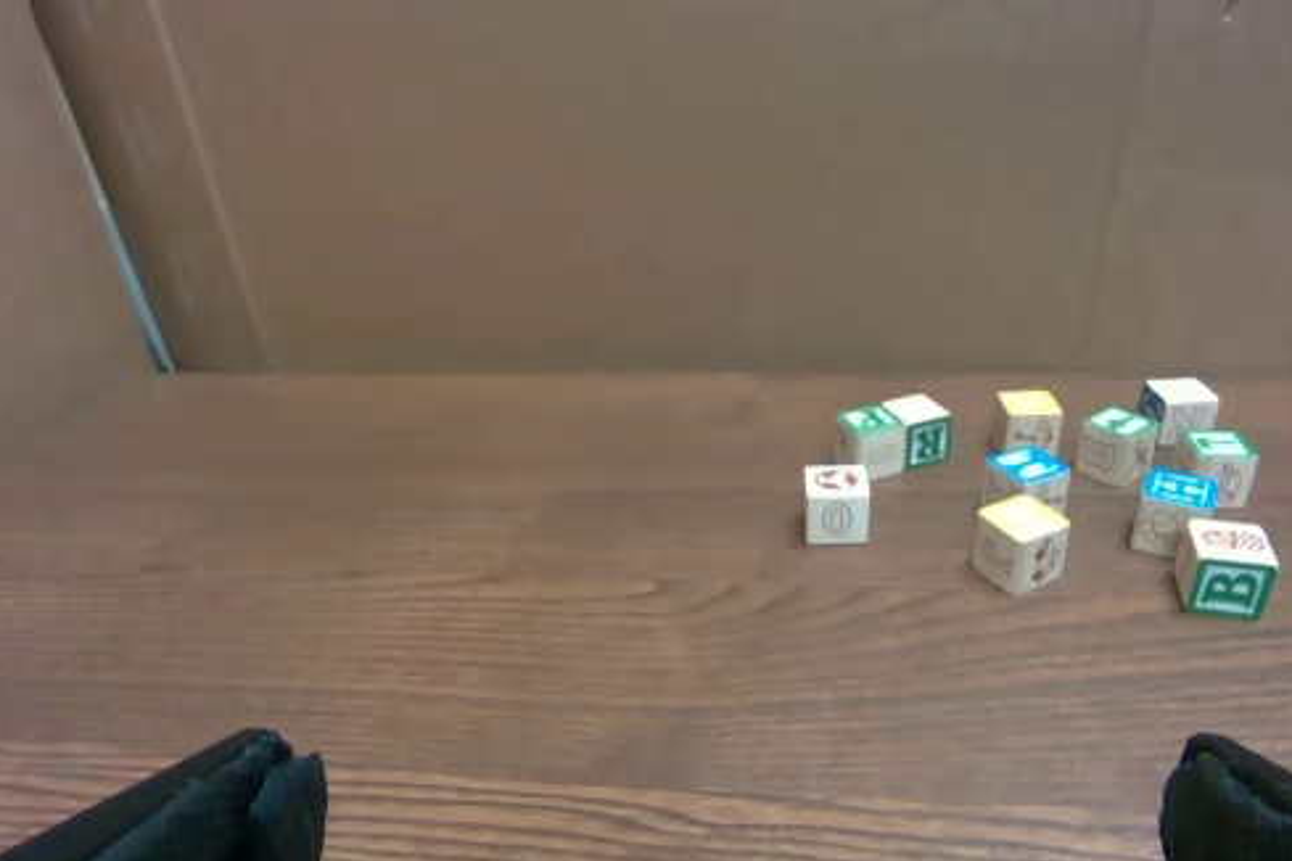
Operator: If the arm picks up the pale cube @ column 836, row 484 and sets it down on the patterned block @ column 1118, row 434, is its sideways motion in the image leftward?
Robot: no
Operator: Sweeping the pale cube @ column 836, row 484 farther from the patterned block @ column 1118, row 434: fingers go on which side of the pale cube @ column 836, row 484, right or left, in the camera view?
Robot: right
